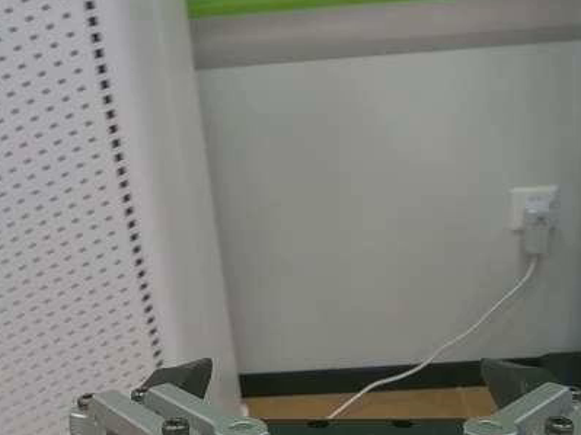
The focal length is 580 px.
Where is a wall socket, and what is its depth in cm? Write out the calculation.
Pixel: (540, 200)
Endpoints: (511, 208), (556, 208)
Apparent span = 556 - 511 = 45 px
Physical span ≈ 8.1 cm
Depth = focal length * physical span / apparent span = 580 * 8.1 / 45 = 104.4 cm
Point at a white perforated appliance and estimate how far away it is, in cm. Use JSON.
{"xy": [35, 250], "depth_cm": 57.6}
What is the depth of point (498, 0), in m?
0.942
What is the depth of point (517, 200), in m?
1.070
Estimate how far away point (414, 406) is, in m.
1.185
